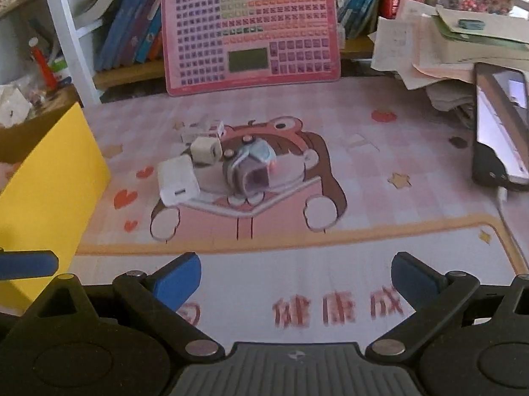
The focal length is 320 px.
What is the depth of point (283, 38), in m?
0.515
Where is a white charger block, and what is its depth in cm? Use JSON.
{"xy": [176, 183], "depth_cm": 32.4}
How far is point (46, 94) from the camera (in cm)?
56.1
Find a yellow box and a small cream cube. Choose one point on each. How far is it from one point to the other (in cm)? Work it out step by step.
Yellow box: at (46, 186), depth ~ 25.2 cm
Small cream cube: at (205, 150), depth ~ 37.3 cm
Difference in the image plane ~ 15.2 cm
Depth difference = 37.3 - 25.2 = 12.1 cm
Straight-line distance = sqrt(difference in the image plane**2 + depth difference**2) = sqrt(15.2**2 + 12.1**2) = 19.4 cm
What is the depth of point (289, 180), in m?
0.355
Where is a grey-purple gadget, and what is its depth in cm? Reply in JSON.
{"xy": [249, 169], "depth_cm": 31.7}
